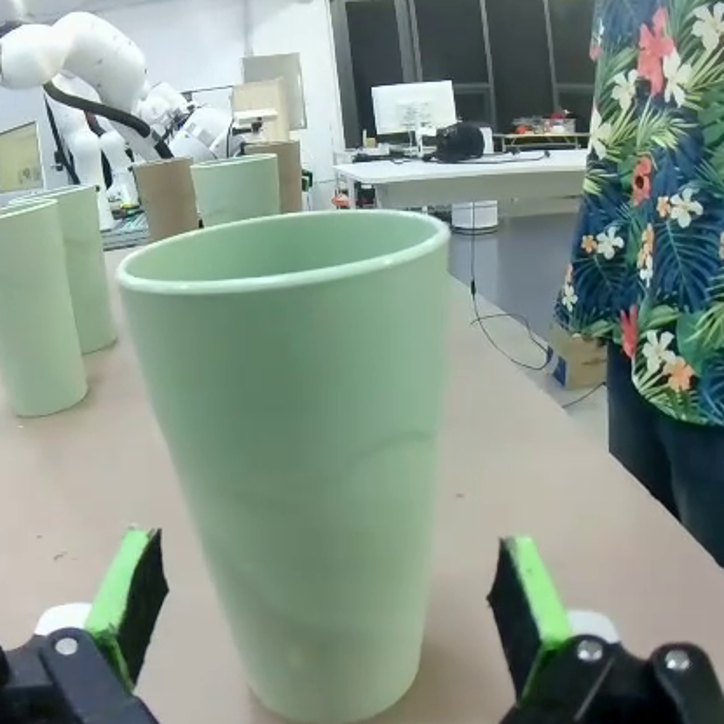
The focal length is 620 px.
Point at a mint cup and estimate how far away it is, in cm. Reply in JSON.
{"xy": [285, 332], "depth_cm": 12.8}
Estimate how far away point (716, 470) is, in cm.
49.7
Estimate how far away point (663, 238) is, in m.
0.478
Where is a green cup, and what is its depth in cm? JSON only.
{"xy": [236, 189], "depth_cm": 57.3}
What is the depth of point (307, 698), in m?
0.187
